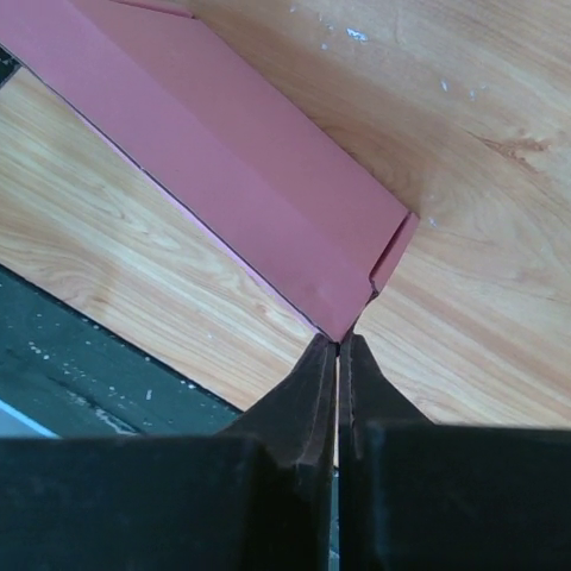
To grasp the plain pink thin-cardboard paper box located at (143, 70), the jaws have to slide left.
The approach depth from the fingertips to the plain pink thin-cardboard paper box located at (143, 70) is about 5.4 cm.
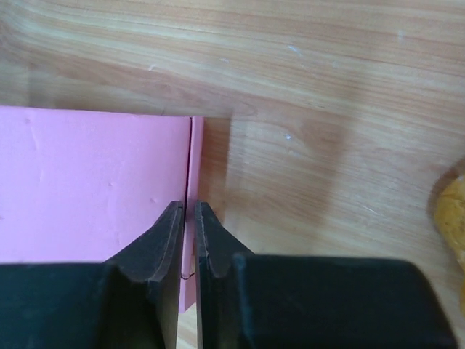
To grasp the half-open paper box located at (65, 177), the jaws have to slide left.
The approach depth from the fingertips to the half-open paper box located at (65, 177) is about 1.2 cm.
